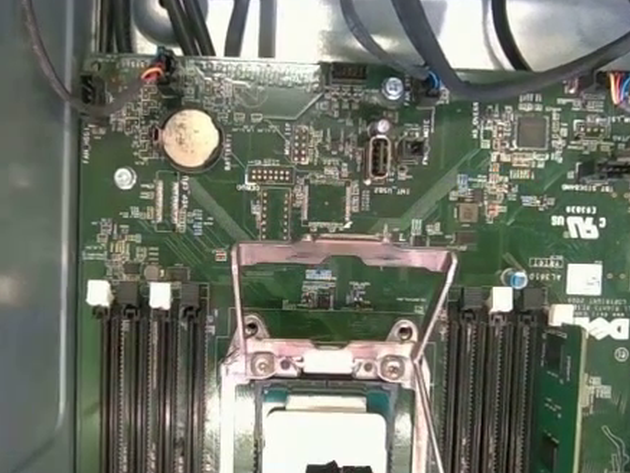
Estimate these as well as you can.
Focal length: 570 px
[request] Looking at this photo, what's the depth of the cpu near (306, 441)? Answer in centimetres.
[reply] It's about 19.9 cm away.
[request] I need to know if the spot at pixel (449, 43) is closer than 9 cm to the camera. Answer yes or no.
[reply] no
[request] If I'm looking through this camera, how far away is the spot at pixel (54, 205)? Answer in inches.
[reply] About 7.5 in.
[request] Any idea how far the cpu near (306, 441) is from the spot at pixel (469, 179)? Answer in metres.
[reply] Around 0.112 m.
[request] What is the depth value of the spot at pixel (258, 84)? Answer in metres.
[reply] Approximately 0.209 m.
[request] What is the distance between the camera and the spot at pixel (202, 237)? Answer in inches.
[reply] Estimated at 8.2 in.
